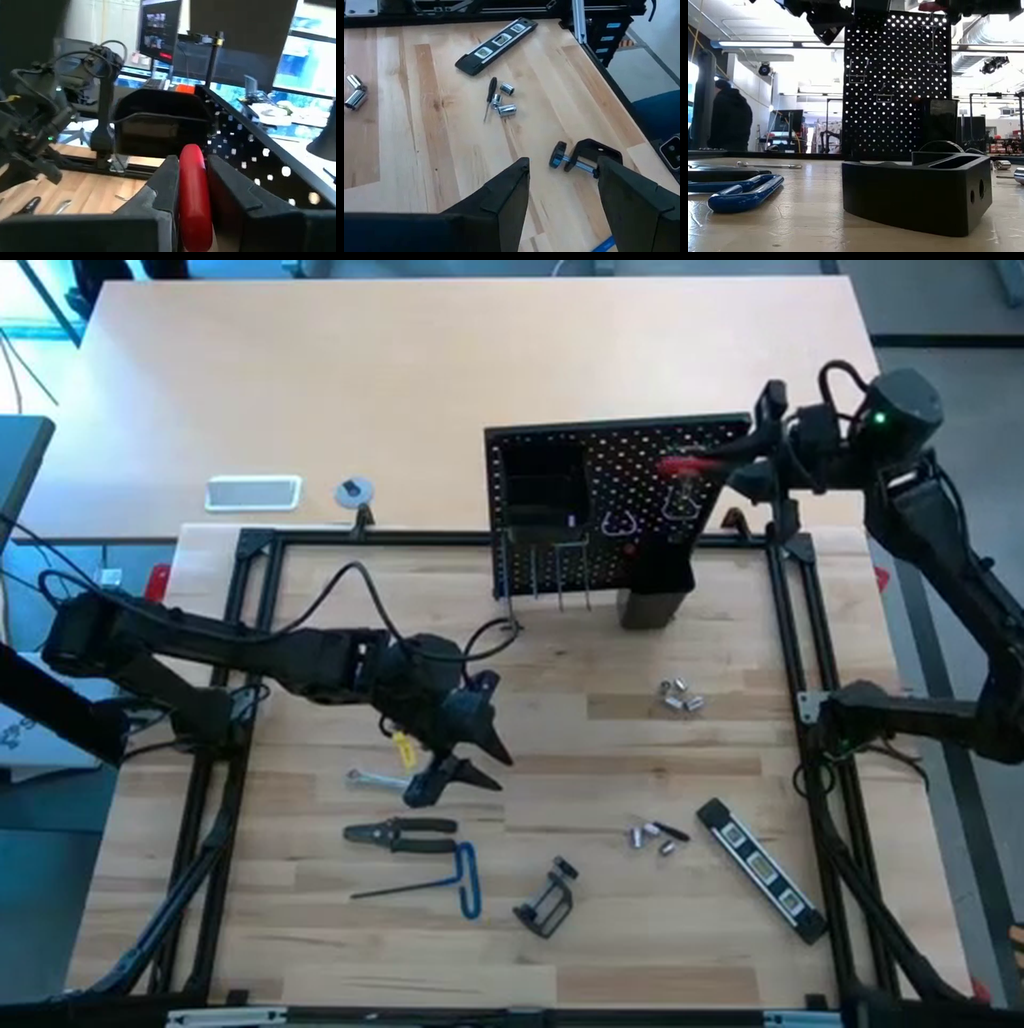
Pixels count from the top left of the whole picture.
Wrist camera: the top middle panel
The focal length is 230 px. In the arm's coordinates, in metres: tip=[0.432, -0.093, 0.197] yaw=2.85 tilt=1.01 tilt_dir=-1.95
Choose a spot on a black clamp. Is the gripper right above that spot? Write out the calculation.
Black clamp: pixel (583, 155)
Going straight down, the gripper lands at: (529, 247)
Offset right in the picture ≈ 0.071 m
Offset up in the picture ≈ 0.118 m
Picture right, in the arm's axes = (cos(yaw), sin(yaw)) = (cos(2.85), sin(2.85)) = (-0.958, 0.287)
Picture up, in the arm's axes = (-sin(yaw), cos(yaw)) = (-0.287, -0.958)
Move = offset right * picture right + offset up * picture up = 0.071 * (-0.958, 0.287) + 0.118 * (-0.287, -0.958) = (-0.102, -0.093) m
Goal = tip + move = (0.432, -0.093) + (-0.102, -0.093) = (0.330, -0.186) m
Distance to move = sqrt((-0.102)^2 + (-0.093)^2) = 0.138 m
Lined up (within 0.02 m)? 0.138 >= 0.02, so no
